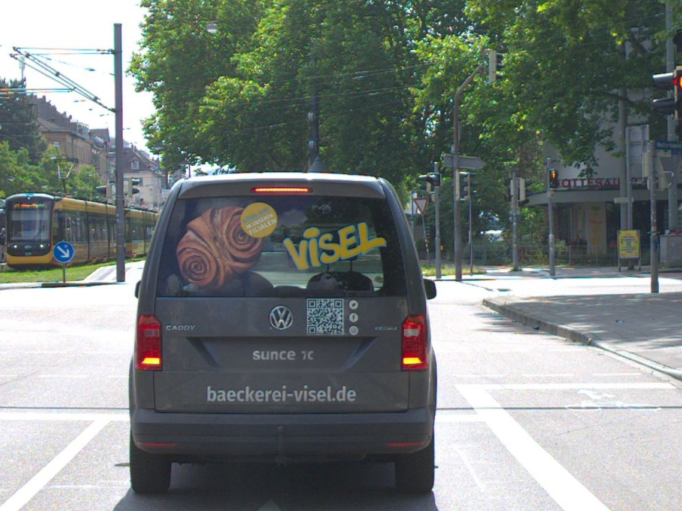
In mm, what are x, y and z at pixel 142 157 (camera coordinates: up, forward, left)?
(3029, 63481, 6161)

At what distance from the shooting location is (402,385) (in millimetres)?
11014

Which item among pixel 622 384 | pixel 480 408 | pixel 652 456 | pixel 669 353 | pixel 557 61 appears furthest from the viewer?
pixel 557 61

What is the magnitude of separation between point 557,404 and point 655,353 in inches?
240

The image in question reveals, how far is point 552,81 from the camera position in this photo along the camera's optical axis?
77.4m

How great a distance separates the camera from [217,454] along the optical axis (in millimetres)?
10929

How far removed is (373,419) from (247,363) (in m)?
0.80

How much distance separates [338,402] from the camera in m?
11.0

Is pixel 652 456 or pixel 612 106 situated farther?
pixel 612 106

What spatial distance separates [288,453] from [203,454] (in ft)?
1.49

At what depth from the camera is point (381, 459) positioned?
36.7 ft

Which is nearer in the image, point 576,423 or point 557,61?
point 576,423

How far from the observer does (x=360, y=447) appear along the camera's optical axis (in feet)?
35.8

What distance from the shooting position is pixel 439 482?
11.6 metres

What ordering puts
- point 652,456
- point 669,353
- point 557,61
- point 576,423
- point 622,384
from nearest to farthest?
point 652,456, point 576,423, point 622,384, point 669,353, point 557,61

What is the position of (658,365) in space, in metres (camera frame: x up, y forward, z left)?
(-1.17, 21.96, -3.40)

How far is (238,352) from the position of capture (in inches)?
435

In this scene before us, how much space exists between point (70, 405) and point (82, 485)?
5229 mm

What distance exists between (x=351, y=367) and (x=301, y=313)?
0.40 metres

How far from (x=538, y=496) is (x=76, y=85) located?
52.5 meters

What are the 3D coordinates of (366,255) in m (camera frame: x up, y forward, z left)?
(0.00, 11.06, -0.14)

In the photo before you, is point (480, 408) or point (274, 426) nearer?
point (274, 426)

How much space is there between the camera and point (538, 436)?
15176 mm
